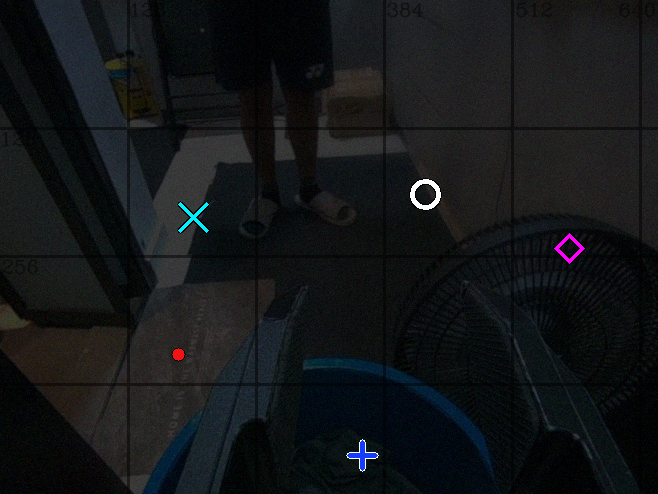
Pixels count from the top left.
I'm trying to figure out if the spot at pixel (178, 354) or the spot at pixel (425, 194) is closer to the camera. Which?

The nearer one is the spot at pixel (178, 354).

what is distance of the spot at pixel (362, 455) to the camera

About 45.5 centimeters.

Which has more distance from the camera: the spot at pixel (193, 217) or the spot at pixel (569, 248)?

Farther: the spot at pixel (193, 217)

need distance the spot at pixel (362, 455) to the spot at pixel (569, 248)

Looks like 31.1 centimeters.

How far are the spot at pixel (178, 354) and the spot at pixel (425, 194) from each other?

About 99.6 centimeters, straight-line.

